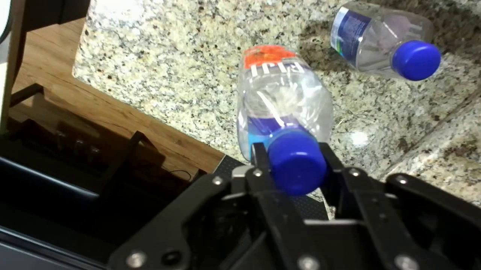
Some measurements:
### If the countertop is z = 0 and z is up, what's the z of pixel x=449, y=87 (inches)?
1.5 in

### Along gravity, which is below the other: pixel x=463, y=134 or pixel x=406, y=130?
pixel x=406, y=130

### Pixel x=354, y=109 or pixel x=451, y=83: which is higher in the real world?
pixel x=451, y=83

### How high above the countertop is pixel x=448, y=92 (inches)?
1.8 in

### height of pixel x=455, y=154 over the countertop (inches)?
4.6 in

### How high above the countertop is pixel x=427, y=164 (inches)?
4.6 in

